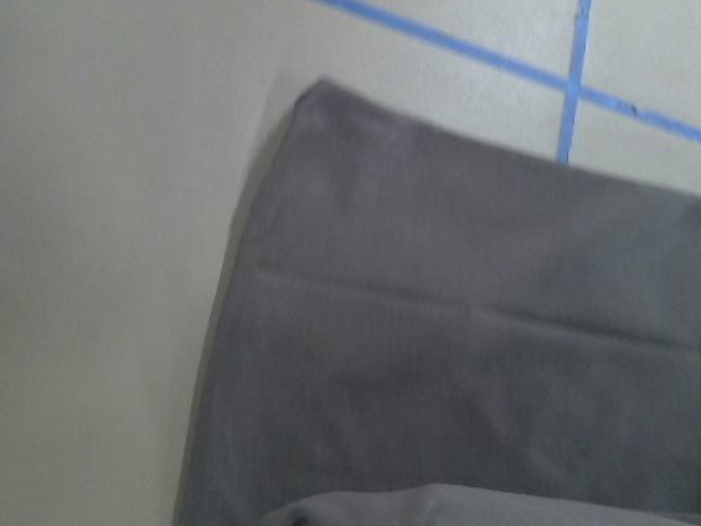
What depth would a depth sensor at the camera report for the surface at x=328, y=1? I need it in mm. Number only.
358
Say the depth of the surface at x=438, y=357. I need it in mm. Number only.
322
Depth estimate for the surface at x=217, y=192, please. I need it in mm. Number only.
318
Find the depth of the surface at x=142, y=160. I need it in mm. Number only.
313
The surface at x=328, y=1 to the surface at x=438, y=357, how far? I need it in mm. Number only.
226
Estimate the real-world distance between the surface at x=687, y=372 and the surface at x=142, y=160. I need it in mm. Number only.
347
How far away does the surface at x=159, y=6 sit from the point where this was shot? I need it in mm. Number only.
334
